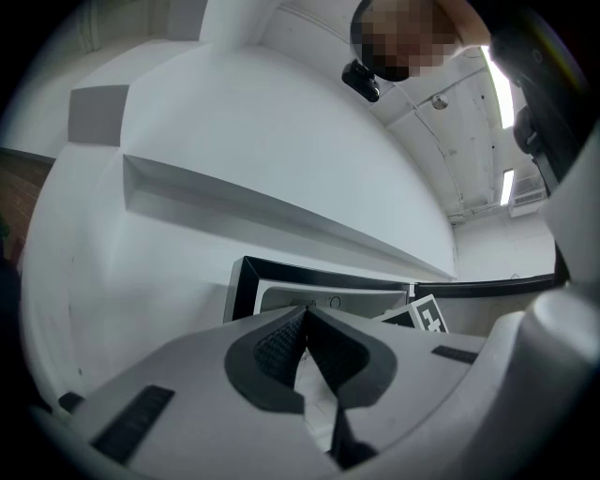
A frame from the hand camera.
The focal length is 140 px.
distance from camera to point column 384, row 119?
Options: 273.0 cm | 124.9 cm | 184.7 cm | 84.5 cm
124.9 cm
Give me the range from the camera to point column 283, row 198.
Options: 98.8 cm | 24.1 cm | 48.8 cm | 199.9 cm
48.8 cm
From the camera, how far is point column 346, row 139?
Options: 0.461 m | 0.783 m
0.783 m
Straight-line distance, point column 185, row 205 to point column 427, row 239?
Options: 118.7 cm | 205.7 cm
205.7 cm
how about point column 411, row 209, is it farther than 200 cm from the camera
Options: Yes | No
No
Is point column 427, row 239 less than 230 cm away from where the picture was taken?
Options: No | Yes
Yes
